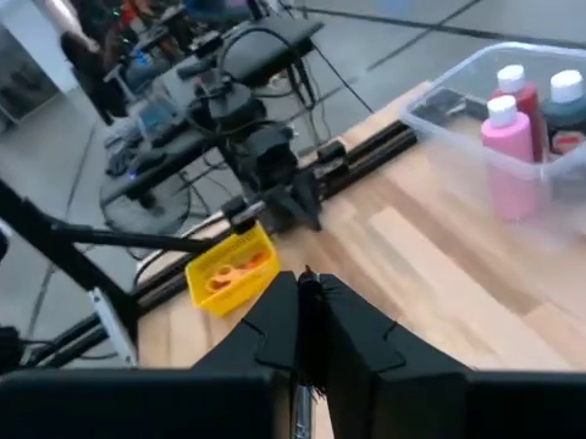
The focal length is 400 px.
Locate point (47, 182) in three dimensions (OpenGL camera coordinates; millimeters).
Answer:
(-2560, 388, -3956)

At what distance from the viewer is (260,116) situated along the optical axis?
0.542m

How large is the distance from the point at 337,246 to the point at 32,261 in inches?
136.41

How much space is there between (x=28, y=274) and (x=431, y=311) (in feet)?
11.372

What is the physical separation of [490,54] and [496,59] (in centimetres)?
1.1

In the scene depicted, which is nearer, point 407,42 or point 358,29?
point 407,42

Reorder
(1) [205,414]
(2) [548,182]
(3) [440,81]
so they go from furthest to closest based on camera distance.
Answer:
(3) [440,81] > (2) [548,182] > (1) [205,414]

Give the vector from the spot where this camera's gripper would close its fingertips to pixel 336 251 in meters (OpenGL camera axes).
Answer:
(0.064, -0.033, -0.531)

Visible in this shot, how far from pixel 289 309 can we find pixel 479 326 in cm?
44.5

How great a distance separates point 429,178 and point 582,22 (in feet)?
8.188

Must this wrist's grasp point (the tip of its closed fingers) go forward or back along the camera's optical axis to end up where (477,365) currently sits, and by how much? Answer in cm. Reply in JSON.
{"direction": "forward", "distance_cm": 32.0}

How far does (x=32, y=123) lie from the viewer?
5026 mm

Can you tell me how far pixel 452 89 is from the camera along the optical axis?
58.5 cm

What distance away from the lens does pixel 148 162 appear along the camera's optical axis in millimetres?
1094

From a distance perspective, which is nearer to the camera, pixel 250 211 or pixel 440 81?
pixel 250 211

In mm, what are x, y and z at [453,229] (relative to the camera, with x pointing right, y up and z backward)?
(226, -15, -571)

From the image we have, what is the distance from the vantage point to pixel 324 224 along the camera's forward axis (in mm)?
704

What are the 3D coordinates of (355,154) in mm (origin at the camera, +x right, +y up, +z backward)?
(122, 128, -784)

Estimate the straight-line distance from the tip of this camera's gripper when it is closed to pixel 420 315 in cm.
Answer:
43.1

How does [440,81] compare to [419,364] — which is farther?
[440,81]

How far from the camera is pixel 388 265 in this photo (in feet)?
1.890

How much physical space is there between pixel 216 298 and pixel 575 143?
1.674 ft

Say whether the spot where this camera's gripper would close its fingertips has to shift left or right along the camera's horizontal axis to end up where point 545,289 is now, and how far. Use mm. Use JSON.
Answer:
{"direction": "right", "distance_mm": 278}

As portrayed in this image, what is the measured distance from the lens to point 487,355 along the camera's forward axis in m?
0.431

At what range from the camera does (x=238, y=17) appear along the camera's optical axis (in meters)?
0.999

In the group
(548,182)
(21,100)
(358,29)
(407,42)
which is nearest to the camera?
(548,182)

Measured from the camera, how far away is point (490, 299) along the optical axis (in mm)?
476
